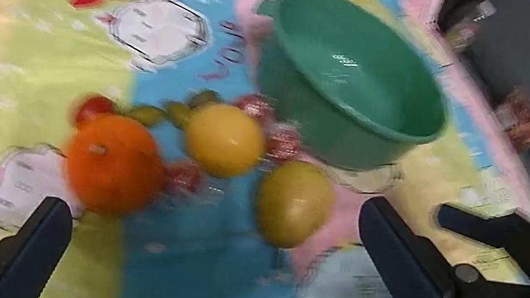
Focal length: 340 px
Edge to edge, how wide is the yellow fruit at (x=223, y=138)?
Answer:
58 mm.
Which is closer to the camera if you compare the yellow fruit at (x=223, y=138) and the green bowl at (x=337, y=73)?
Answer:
The yellow fruit.
